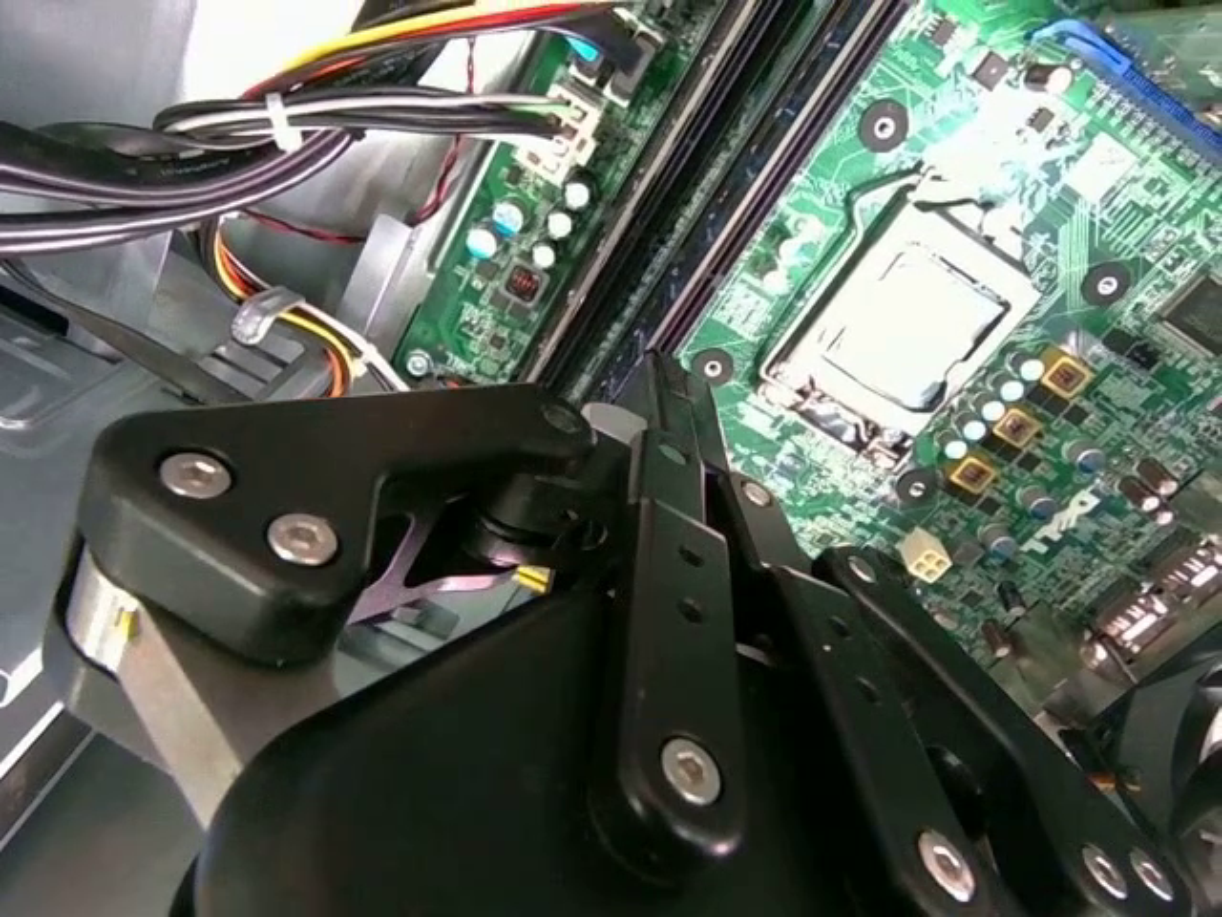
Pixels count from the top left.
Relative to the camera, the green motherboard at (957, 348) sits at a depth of 21cm.
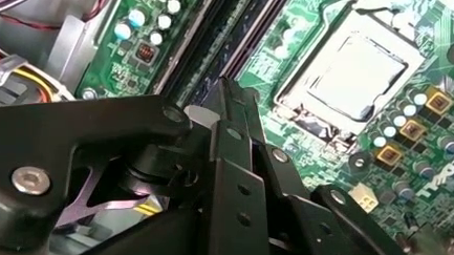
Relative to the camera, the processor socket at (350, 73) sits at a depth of 21cm.
